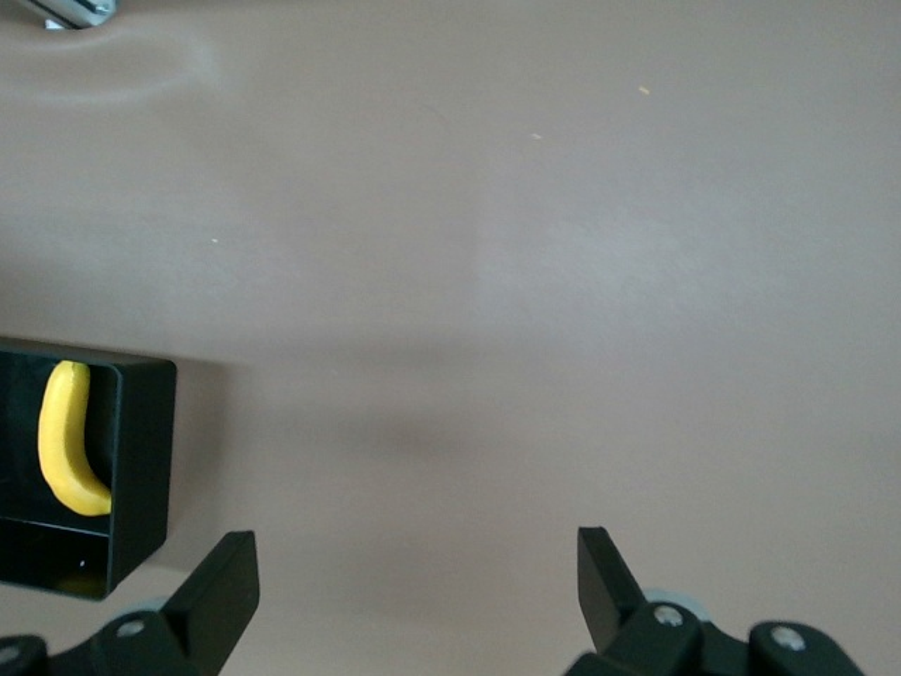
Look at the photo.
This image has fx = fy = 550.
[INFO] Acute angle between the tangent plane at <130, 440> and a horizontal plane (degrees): 85
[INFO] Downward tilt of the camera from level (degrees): 81
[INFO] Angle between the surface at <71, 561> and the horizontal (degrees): 79
